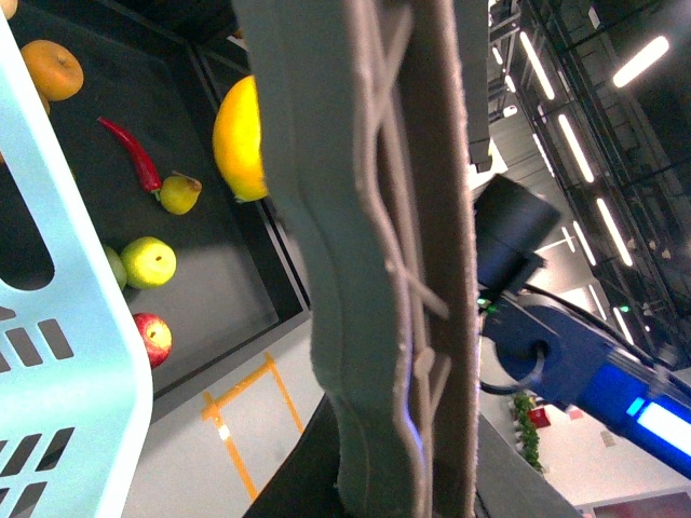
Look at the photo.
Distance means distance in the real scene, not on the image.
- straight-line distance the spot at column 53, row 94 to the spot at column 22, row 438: 23.2 in
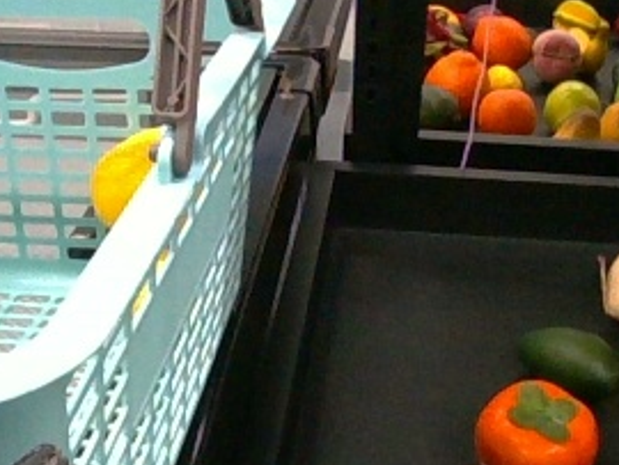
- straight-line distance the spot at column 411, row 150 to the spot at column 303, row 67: 5.8 in
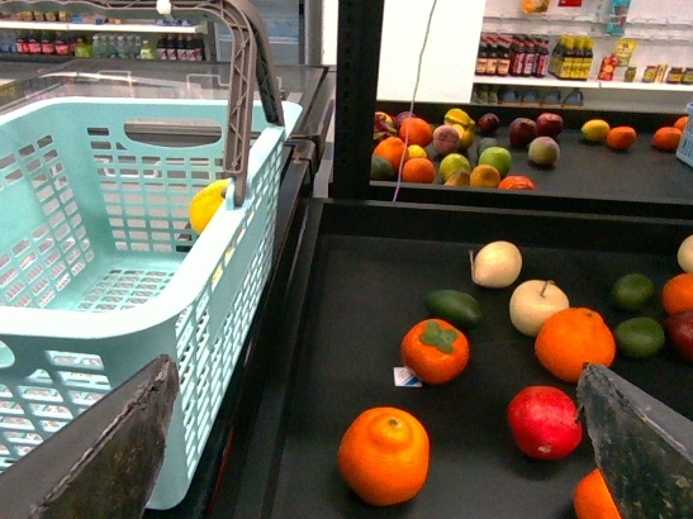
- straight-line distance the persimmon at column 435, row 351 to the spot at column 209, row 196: 13.1 in
